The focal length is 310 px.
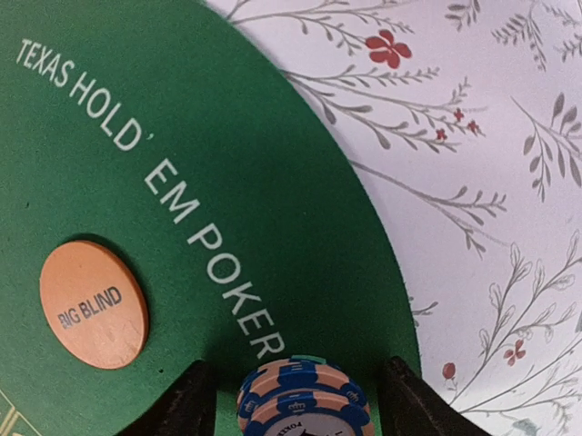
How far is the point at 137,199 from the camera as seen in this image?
89 mm

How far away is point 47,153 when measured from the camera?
0.289 feet

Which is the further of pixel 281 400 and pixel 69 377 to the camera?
pixel 69 377

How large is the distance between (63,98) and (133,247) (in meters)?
0.063

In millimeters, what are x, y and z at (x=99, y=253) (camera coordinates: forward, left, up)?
(87, 63, -12)

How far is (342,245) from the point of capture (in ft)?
0.296

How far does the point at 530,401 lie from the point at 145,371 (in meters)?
0.171

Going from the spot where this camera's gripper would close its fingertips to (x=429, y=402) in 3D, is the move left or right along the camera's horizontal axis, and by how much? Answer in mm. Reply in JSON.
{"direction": "right", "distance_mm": 32}

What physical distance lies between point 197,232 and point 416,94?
0.264 feet

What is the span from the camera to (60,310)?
0.089 meters

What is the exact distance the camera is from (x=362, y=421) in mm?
75

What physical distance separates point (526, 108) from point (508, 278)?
2.50 inches

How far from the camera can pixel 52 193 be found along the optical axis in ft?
0.293

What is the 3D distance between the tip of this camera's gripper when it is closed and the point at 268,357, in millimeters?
11

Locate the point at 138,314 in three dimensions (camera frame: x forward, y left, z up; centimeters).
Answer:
(8.9, 5.0, -3.2)

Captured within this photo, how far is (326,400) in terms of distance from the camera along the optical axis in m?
0.074

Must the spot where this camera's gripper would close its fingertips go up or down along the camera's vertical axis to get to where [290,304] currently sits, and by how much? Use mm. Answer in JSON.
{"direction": "up", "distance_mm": 25}

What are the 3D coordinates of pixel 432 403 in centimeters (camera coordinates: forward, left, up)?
(6.1, -3.4, -4.6)

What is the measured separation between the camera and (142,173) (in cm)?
8.9

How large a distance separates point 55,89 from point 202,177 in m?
0.072

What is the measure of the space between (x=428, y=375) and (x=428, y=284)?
0.037m

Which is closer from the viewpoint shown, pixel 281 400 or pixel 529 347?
pixel 281 400

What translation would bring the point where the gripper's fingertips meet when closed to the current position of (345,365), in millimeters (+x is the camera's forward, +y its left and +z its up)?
(0, -16, 3)

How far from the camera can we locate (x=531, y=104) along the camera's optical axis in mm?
88
